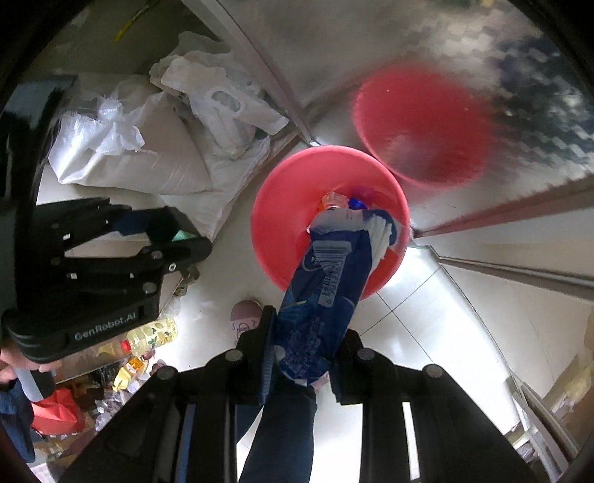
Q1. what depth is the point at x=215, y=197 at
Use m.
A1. 0.435 m

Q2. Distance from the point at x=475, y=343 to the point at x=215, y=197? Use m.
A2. 0.733 m

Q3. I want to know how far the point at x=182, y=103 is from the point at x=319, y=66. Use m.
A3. 0.261 m

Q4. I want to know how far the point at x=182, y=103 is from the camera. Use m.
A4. 0.278 m

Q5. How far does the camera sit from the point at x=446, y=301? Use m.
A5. 0.453 m

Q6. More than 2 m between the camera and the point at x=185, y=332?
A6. no

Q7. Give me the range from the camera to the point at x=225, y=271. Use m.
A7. 0.573 m

